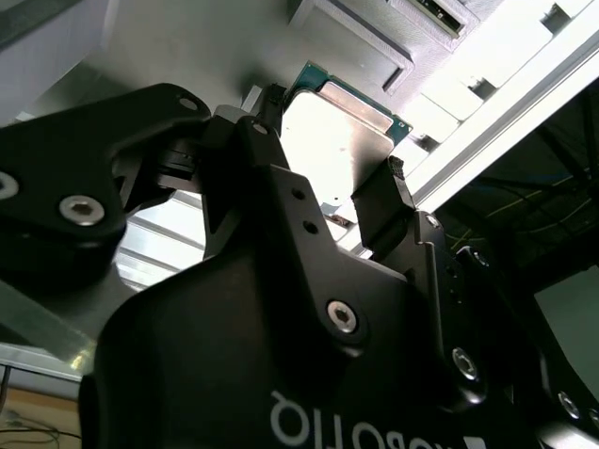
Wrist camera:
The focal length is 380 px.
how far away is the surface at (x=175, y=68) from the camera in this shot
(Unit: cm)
About 18.7 centimetres from the camera.

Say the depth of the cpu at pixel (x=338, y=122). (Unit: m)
It's roughly 0.146 metres from the lens.

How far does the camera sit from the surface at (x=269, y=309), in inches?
Close to 2.9 inches.

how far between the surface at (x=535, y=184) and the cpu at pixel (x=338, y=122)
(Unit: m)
About 1.197 metres, straight-line.

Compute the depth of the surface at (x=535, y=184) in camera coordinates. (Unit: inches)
Looks like 43.9 inches.

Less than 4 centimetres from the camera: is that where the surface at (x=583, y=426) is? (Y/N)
N

